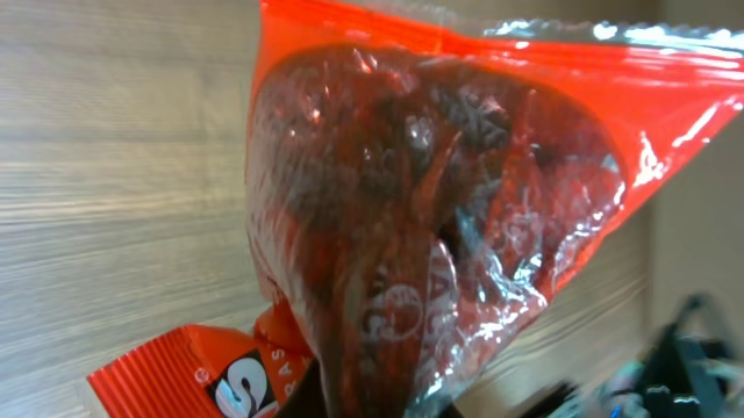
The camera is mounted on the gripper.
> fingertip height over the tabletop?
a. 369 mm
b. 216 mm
b
